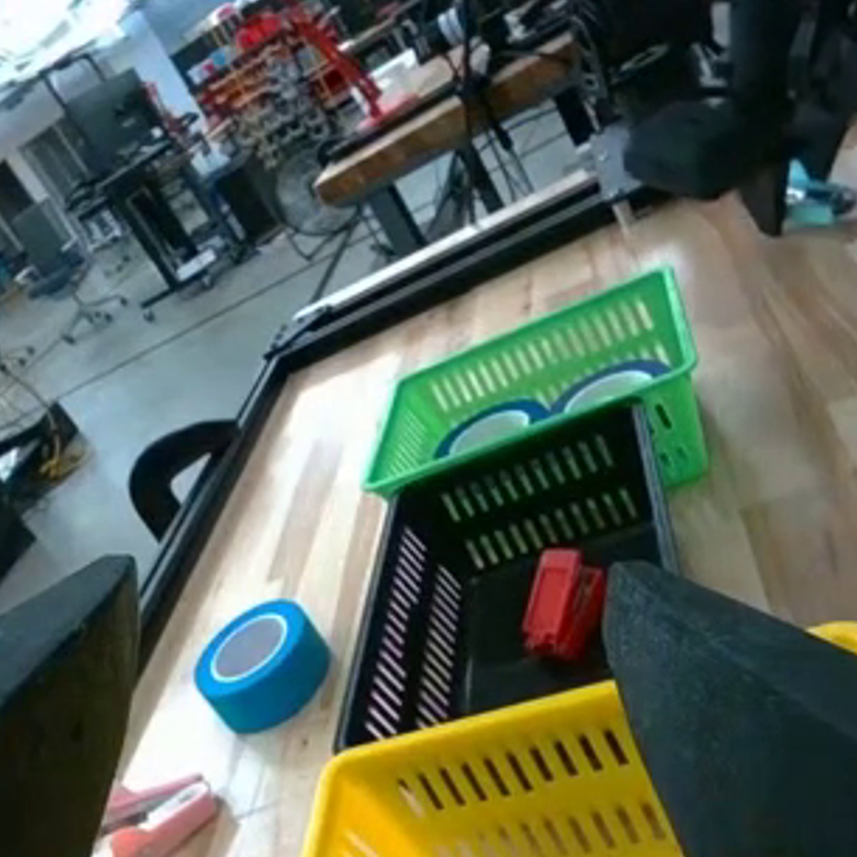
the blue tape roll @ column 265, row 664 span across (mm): 58
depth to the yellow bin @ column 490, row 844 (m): 0.272
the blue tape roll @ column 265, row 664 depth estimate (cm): 40.7
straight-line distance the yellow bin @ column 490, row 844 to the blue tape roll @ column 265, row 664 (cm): 15.5
